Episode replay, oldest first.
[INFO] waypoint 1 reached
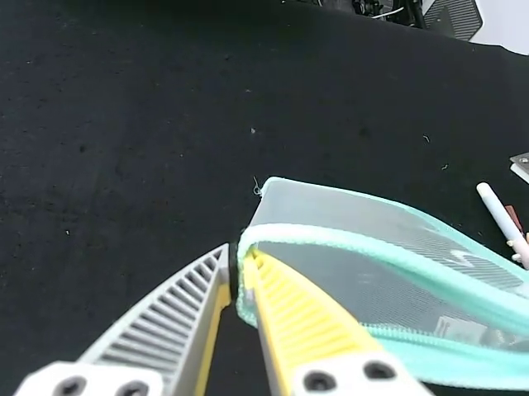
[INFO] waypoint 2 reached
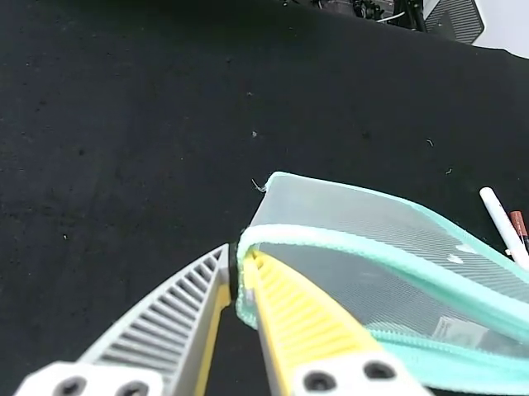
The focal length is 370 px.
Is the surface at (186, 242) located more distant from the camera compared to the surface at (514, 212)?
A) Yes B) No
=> B) No
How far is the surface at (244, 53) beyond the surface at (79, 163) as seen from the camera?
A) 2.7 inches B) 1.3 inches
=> A) 2.7 inches
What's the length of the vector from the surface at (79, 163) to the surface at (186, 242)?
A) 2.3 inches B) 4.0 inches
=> B) 4.0 inches
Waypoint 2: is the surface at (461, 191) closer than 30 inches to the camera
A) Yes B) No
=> A) Yes
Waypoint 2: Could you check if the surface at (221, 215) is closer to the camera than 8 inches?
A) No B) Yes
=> A) No
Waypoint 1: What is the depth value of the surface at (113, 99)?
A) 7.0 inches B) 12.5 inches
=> B) 12.5 inches
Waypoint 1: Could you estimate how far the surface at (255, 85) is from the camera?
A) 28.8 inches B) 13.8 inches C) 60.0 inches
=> B) 13.8 inches
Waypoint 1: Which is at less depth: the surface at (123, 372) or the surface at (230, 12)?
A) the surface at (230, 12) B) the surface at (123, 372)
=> B) the surface at (123, 372)
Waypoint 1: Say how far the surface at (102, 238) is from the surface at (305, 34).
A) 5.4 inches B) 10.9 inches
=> B) 10.9 inches
